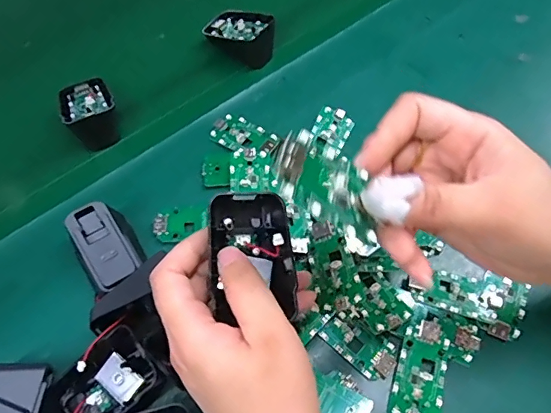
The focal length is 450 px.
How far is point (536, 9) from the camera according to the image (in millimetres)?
486

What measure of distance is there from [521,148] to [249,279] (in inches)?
5.55

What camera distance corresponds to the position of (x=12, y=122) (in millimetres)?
638

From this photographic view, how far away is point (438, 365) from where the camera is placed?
29.7 centimetres

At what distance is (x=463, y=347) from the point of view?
1.005ft

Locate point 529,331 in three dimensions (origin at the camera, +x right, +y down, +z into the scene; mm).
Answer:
(176, 87, 314)

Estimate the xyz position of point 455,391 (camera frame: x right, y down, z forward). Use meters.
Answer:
(0.117, 0.120, 0.295)

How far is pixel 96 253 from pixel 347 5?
1.644 m

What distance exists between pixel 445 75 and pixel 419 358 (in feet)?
0.926

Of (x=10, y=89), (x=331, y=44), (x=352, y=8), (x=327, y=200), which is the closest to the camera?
(x=327, y=200)

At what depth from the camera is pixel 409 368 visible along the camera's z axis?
29.7 cm

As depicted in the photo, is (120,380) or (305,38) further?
(305,38)

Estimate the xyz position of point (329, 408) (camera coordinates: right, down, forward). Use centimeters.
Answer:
(3.4, 12.7, 28.5)

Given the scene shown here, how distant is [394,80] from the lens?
44.4 cm

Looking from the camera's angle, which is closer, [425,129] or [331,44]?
[425,129]

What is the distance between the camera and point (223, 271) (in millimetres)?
225

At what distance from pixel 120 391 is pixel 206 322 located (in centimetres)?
11.4

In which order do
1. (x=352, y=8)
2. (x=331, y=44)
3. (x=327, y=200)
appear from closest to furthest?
(x=327, y=200) < (x=331, y=44) < (x=352, y=8)

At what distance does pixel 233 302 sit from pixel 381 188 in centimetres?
8.6

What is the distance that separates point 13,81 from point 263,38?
1.337 ft

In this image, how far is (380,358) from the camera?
0.994ft

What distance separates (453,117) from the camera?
0.692 feet

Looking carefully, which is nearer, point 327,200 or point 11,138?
point 327,200
